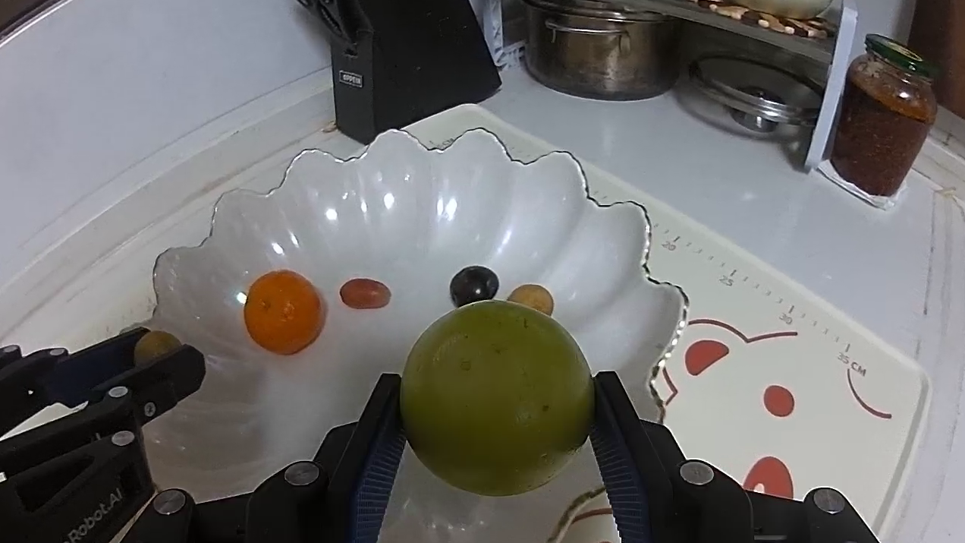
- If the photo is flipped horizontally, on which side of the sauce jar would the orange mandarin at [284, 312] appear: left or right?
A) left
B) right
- B
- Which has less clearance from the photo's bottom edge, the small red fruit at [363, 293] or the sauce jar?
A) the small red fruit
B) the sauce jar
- A
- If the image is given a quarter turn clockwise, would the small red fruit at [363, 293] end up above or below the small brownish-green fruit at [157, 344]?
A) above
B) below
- B
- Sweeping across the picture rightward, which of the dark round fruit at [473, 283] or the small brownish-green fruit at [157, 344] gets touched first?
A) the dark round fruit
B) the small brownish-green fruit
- B
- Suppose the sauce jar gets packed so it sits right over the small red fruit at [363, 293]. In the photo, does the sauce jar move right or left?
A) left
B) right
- A
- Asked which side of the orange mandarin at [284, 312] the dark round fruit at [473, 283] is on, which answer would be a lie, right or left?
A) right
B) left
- B
